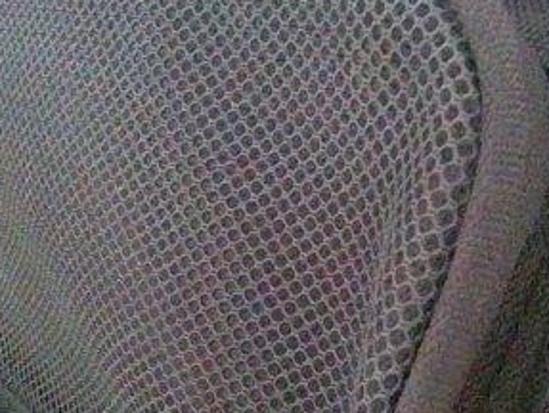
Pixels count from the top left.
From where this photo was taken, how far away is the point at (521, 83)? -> Approximately 7.7 centimeters.
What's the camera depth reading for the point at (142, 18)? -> 11.1 centimeters.
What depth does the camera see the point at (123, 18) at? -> Looks like 11.4 centimeters.
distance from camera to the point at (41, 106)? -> The camera is 12.8 centimeters from the point at (41, 106).
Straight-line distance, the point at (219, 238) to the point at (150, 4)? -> They're about 3.5 centimeters apart.
